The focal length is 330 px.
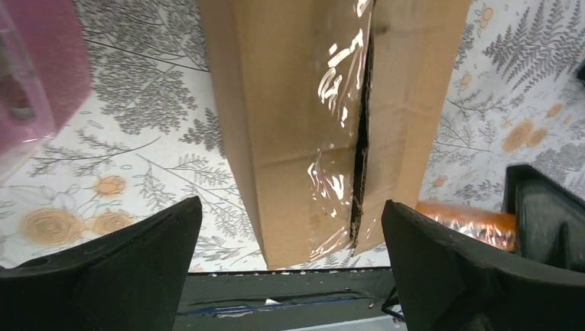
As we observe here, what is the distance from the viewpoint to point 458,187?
0.428m

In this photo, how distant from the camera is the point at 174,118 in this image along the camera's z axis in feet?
0.780

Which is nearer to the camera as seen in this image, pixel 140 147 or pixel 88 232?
pixel 140 147

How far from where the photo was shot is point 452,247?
8.9 centimetres

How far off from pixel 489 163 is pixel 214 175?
351 millimetres

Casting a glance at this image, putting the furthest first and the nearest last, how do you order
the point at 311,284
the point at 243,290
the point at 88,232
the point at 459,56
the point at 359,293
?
the point at 359,293 → the point at 311,284 → the point at 243,290 → the point at 459,56 → the point at 88,232

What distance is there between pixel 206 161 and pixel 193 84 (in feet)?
0.216

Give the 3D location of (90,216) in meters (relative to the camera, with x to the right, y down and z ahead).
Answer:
(-0.159, 0.040, 0.257)

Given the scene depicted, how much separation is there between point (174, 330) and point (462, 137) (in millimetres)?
397

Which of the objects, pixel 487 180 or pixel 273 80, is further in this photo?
pixel 487 180

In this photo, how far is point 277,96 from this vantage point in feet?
0.410

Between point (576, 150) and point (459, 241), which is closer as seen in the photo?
point (459, 241)

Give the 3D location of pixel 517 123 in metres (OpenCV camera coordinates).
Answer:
(0.274, -0.051, 0.396)

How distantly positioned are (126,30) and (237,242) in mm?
215

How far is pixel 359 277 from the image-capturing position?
46.4 cm

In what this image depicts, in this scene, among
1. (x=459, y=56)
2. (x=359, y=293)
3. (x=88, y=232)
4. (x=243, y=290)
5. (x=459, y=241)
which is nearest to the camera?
(x=459, y=241)

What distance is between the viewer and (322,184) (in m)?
0.157

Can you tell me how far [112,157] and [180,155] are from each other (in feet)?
0.156

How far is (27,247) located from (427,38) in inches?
12.15

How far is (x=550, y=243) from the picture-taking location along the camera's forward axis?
0.197 meters

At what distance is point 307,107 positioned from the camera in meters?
0.132

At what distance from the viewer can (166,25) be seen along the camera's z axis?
0.202 metres

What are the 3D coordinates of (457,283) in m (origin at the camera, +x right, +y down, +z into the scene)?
(0.042, 0.030, 0.082)
